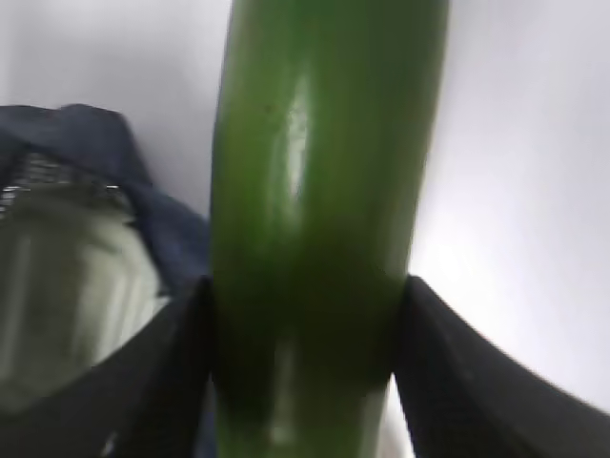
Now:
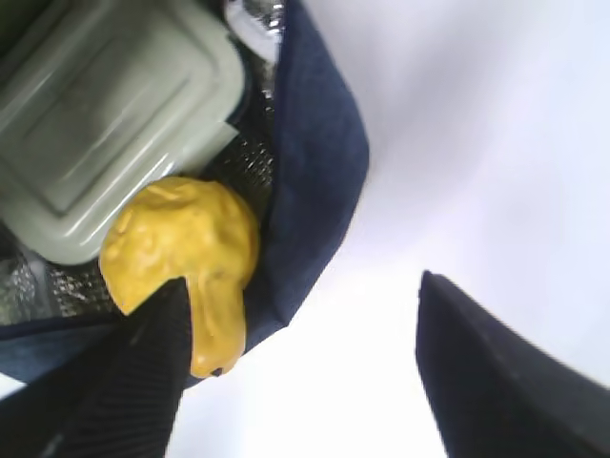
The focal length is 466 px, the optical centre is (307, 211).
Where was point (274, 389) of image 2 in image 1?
out of view
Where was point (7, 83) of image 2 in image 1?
out of view
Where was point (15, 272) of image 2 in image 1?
out of view
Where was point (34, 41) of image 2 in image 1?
out of view
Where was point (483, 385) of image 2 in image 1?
on the gripper
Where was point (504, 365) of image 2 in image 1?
on the gripper
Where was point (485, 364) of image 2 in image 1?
on the gripper
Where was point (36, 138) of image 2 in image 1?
out of view
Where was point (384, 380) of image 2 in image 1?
out of view
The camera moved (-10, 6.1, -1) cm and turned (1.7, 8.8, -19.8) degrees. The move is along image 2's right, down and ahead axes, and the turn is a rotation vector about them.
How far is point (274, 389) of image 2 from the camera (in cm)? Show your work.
Match in image 1: out of view, so can't triangulate
Estimated depth ~ 29.4 cm
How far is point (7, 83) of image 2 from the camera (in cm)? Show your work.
Match in image 1: out of view, so can't triangulate
Estimated depth ~ 22.9 cm
